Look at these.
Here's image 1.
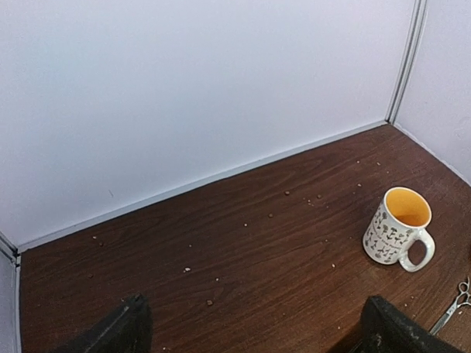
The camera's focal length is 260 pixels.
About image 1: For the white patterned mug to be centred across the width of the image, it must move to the left.
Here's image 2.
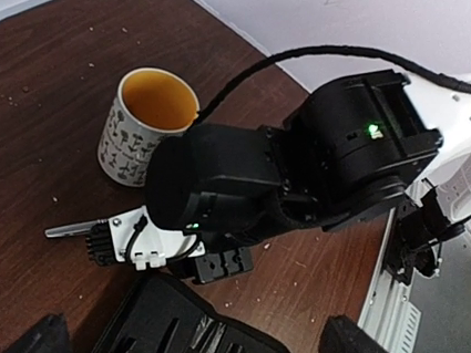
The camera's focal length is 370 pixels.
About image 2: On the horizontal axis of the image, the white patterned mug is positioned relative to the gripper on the left.
